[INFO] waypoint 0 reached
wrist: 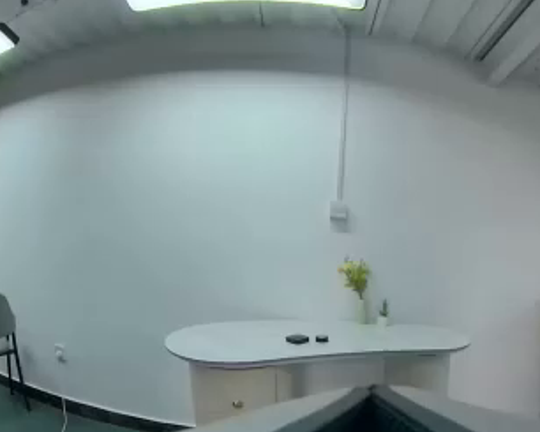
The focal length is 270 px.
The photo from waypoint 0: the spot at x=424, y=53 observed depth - 142cm.
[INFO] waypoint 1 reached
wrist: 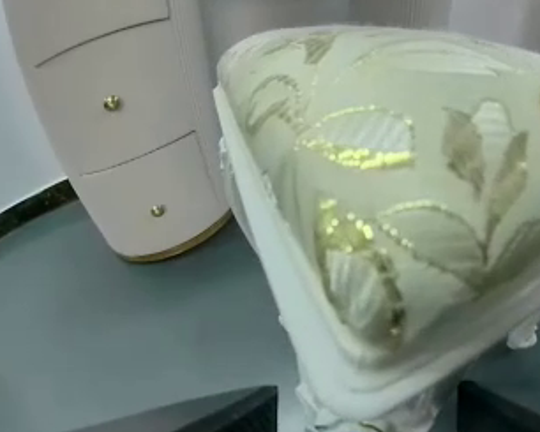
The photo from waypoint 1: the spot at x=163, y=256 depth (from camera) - 67cm.
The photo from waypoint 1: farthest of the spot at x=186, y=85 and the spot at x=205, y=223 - The spot at x=205, y=223.
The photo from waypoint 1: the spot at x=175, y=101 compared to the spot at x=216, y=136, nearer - The spot at x=175, y=101.
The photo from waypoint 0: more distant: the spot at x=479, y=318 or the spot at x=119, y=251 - The spot at x=119, y=251.
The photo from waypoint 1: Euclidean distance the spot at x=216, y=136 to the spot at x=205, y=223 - 20cm.
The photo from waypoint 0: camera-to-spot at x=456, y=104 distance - 132cm.
